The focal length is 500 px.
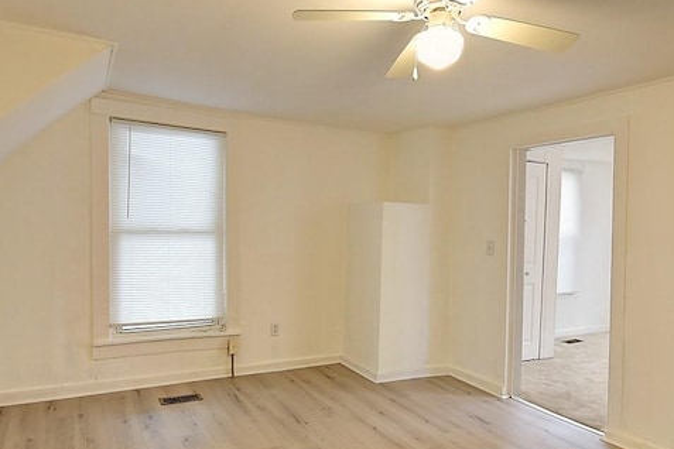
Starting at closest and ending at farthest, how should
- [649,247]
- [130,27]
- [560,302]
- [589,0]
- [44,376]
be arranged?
1. [589,0]
2. [130,27]
3. [649,247]
4. [44,376]
5. [560,302]

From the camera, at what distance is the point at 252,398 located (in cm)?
373

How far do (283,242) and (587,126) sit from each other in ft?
8.43

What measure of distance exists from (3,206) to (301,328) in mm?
2513

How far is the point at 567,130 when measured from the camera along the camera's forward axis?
3.50m

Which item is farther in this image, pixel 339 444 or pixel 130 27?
pixel 339 444

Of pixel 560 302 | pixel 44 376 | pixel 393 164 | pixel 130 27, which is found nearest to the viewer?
pixel 130 27

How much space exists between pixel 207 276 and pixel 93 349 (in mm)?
1001

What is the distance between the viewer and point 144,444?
2953 millimetres

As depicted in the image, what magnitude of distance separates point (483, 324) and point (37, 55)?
11.8 feet

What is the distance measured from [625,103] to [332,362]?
3166 mm

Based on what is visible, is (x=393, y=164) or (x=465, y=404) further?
(x=393, y=164)

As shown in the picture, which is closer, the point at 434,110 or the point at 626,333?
the point at 626,333

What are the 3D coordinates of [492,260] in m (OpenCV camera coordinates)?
(1.28, 0.30, 4.10)

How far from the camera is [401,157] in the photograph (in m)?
4.84

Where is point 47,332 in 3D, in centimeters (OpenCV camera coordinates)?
(-209, 78, 360)

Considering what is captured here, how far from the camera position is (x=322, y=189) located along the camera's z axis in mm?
4670

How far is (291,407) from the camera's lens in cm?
358

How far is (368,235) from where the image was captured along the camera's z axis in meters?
4.40

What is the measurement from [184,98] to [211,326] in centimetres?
187

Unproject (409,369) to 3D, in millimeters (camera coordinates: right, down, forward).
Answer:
(630, 1266, 4321)

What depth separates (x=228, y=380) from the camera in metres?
4.14

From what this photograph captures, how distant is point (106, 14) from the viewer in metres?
2.25
